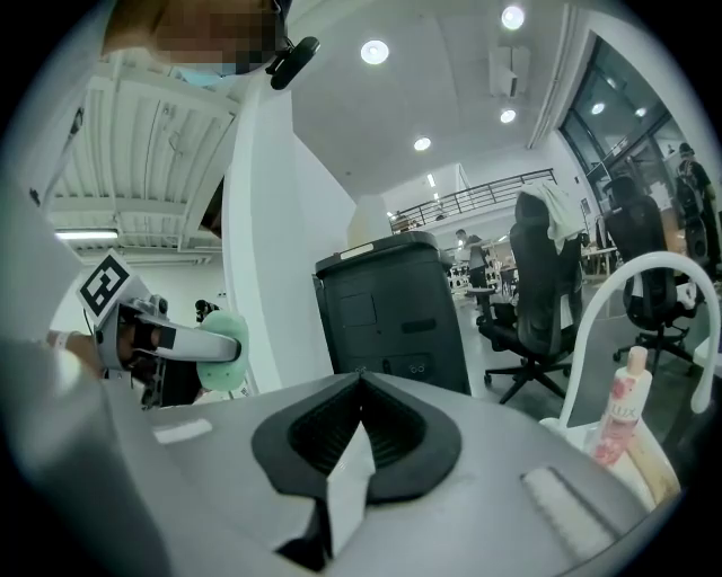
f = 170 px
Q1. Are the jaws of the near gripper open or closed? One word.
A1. Closed

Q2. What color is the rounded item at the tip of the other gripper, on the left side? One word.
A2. Green

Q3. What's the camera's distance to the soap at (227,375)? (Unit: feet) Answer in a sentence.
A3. The estimated depth of the soap at (227,375) from the camera is 0.4 ft.

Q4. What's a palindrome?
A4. A palindrome is a word or phrase that reads the same forwards and backwards, like "level".

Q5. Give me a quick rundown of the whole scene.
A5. This is a fisheye view from a gripper in a bright, white-walled workspace with ceiling lights and a railed upper level. A big black cabinet-like unit stands in the middle, with black office chairs to its right, one with a light cloth draped over it. A pink and white LUX bottle is at the lower right near a curved white tube, and another gripper with a black-and-white square marker is on the left.

